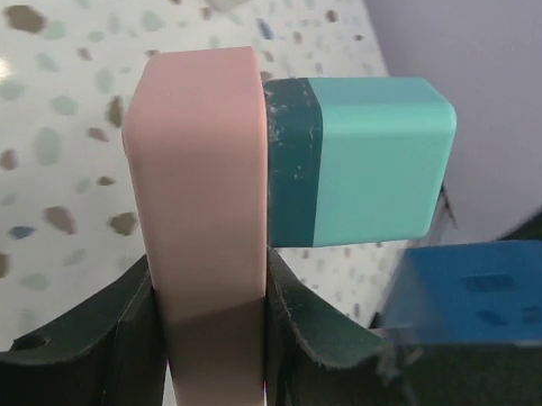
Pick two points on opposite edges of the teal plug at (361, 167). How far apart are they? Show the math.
Physical span: about 4.2 cm
Endpoints: (359, 79), (364, 242)
Apparent span = sqrt((364 - 359)^2 + (242 - 79)^2) = 163 px
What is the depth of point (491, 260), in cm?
16.9
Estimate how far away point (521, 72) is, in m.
0.519
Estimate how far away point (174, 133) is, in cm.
7.9
